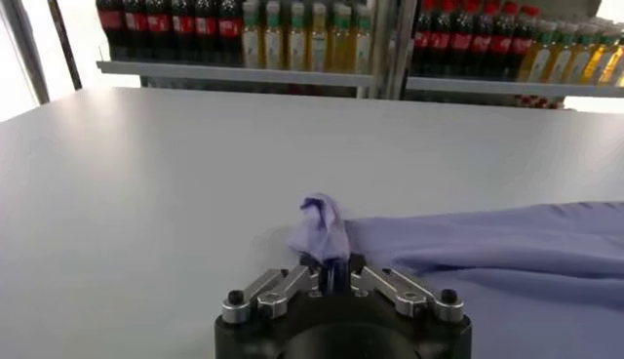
**Question:** What's the 3D distance pixel (x=169, y=318) to pixel (x=167, y=262)? Give it in millimeters.
**Answer:** 48

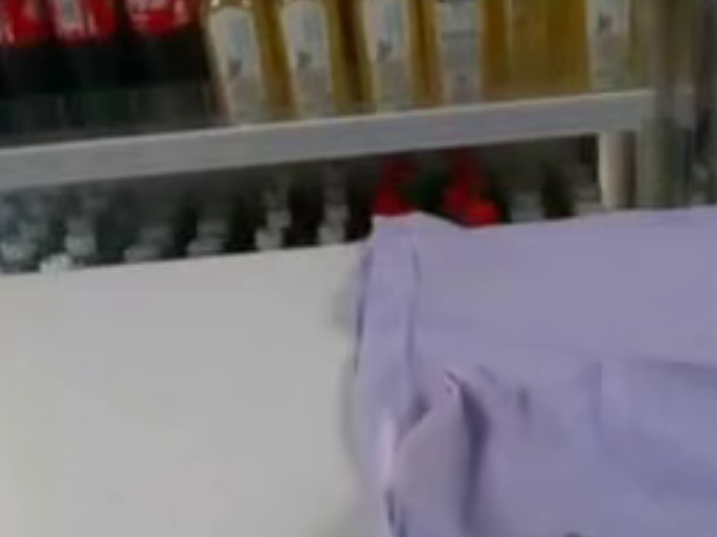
**Question:** What's the 3D distance pixel (x=476, y=445) to pixel (x=223, y=476)? Give it in millimeters.
**Answer:** 74

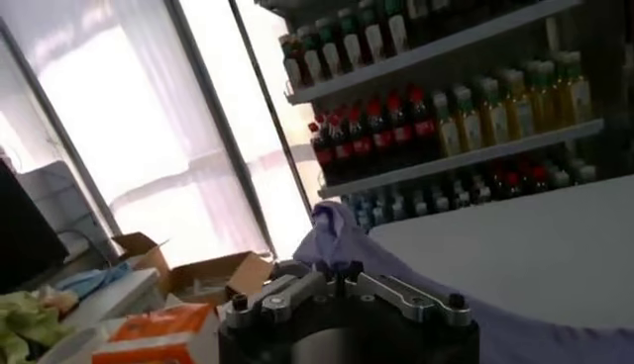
**Question:** What's the 3D distance pixel (x=369, y=142) to pixel (x=216, y=26)? Give it in millimeters.
**Answer:** 1156

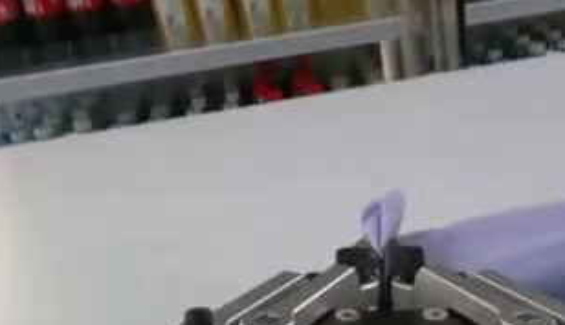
**Question:** What's the 3D distance pixel (x=52, y=285) to pixel (x=424, y=107)? Give it in millimeters.
**Answer:** 315

